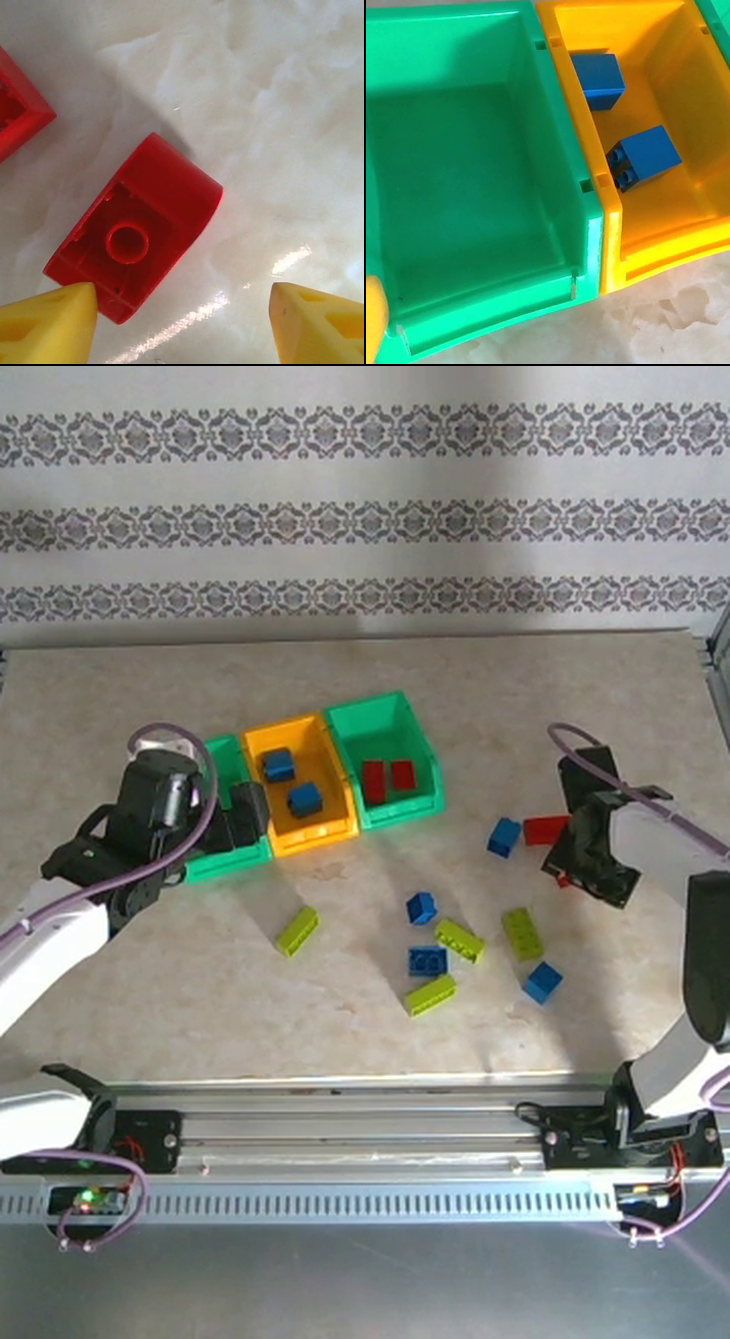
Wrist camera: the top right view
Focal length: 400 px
Q1. I need the approach-axis distance from the fingertips to the orange-yellow bin at (619, 4). In cm, please. Answer in JSON.
A1. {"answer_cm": 21.3}

Q2. The orange-yellow bin at (619, 4): left or right of the hand? Answer in JSON.
A2. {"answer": "right"}

Q3. Up or down, going by the wrist camera, to point the end effector at the orange-yellow bin at (619, 4)? Answer in JSON.
A3. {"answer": "up"}

